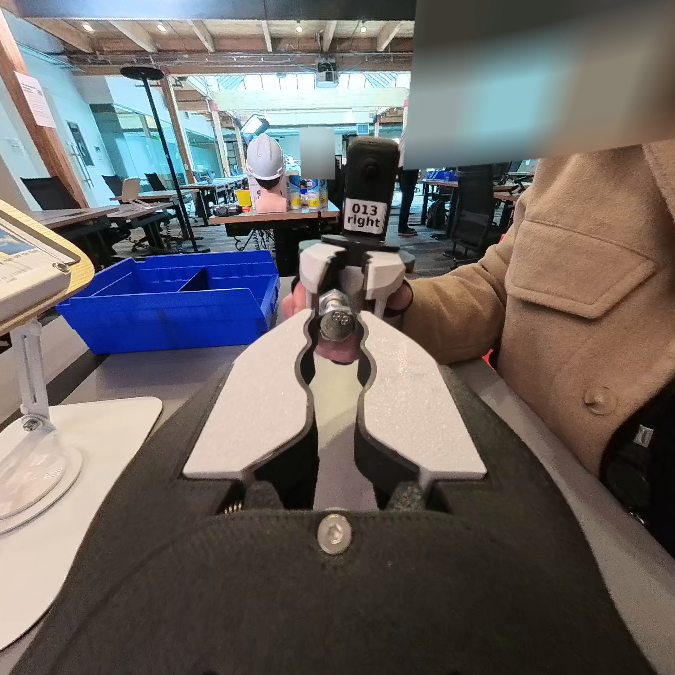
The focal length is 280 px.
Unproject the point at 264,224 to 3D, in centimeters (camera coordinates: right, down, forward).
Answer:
(-43.5, -67.3, 169.0)

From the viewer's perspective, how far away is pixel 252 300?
1.348 feet

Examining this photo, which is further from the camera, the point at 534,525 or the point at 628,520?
the point at 628,520

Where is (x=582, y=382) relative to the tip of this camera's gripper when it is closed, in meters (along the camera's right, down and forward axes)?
(0.214, 0.049, 0.105)

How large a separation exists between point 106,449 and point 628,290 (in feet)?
1.64

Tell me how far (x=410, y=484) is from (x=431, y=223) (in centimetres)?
531.3

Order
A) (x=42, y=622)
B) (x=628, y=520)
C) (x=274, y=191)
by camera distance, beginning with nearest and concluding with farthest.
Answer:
1. (x=42, y=622)
2. (x=628, y=520)
3. (x=274, y=191)

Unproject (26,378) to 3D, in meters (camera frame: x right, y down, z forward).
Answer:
(-0.308, 0.041, 0.280)

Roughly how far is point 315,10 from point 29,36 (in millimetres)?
4665

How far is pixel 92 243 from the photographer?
2.69 meters

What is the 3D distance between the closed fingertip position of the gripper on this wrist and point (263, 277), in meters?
0.50

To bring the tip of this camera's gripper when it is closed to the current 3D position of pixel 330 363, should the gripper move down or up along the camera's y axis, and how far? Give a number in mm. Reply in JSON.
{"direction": "down", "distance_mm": 48}

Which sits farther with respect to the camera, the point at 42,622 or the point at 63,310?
the point at 63,310

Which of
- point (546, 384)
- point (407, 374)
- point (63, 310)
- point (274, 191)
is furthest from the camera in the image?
point (274, 191)

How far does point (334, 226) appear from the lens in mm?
1835

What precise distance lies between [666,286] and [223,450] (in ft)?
1.03

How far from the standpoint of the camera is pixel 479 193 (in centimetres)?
230.9

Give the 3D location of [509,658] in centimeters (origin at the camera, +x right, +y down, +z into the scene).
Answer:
(2.3, 4.2, 3.7)

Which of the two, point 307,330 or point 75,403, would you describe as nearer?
point 307,330

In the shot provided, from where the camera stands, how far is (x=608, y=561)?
201 millimetres

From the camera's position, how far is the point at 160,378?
39.8 centimetres

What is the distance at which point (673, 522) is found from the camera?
0.652 ft

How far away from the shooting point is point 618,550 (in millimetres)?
207

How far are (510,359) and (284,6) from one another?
446.3 cm

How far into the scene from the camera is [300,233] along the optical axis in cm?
211.0

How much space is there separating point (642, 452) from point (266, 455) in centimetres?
28.9

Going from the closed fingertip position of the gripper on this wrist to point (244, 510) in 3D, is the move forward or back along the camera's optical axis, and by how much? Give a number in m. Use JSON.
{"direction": "back", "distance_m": 0.086}
